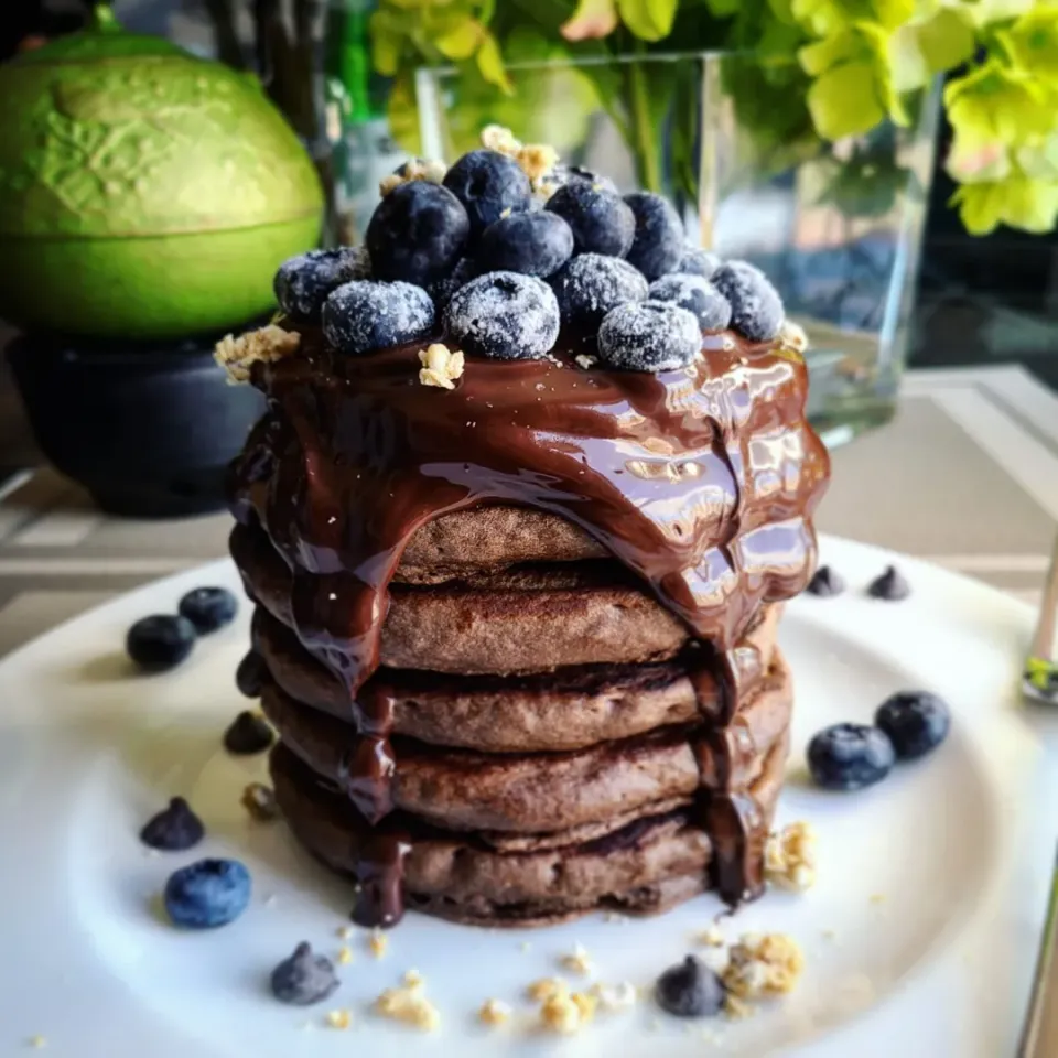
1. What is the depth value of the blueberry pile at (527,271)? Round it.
23 centimeters.
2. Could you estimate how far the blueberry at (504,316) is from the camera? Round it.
22 centimeters.
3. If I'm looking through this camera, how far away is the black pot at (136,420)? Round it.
37 centimeters.
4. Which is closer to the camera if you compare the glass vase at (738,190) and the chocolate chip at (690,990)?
The chocolate chip.
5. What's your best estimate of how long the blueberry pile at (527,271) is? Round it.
7 centimeters.
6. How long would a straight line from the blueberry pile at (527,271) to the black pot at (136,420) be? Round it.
17 centimeters.
